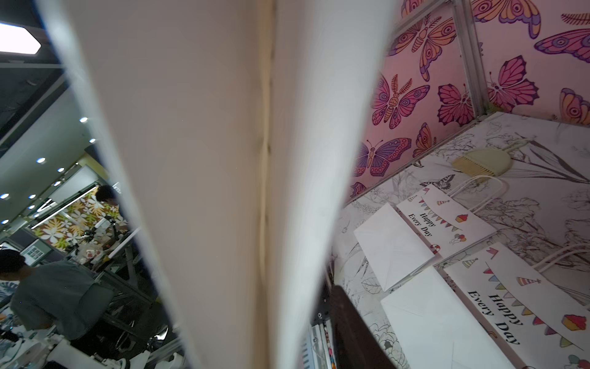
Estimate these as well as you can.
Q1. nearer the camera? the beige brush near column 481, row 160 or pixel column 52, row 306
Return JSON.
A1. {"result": "beige brush near column 481, row 160"}

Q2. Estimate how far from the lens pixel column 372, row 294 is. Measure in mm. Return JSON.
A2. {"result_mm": 508}

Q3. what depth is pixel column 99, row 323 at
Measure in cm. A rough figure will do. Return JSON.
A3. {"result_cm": 215}

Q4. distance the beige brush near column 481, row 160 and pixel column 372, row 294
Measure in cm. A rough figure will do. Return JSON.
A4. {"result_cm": 47}

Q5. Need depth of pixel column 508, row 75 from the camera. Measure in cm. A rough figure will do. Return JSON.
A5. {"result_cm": 62}

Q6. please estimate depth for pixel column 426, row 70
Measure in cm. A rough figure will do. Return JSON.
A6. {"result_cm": 69}

